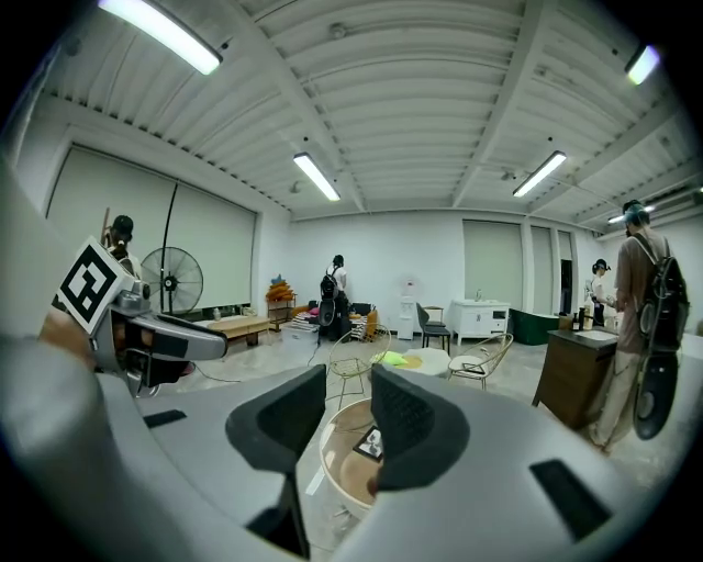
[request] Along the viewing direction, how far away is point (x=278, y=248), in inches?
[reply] 138 inches.
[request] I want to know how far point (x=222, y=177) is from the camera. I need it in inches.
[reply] 78 inches.
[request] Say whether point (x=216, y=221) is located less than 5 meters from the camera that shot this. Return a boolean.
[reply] True
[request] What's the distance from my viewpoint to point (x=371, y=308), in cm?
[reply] 337 centimeters.
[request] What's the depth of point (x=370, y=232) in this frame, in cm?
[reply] 342 centimeters.
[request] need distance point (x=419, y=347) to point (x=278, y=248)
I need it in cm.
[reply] 347 centimeters.
